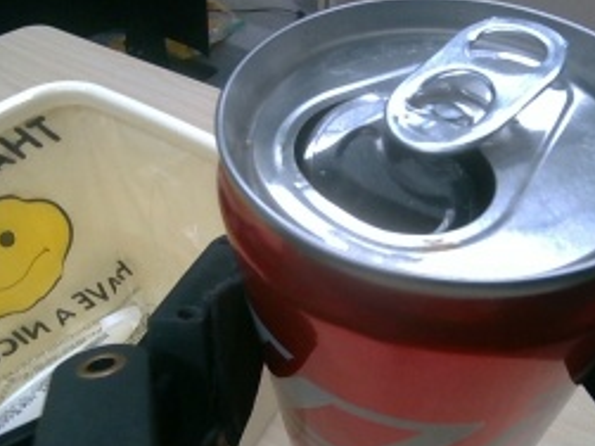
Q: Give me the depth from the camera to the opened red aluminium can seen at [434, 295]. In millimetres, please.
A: ~54 mm
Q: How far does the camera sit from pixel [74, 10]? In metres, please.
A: ~1.404 m
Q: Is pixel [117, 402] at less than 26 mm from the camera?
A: no
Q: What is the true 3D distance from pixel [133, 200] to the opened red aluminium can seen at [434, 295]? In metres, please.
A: ~0.275 m
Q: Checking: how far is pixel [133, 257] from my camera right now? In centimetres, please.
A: ~34.1 cm
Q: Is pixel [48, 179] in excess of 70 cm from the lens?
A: no
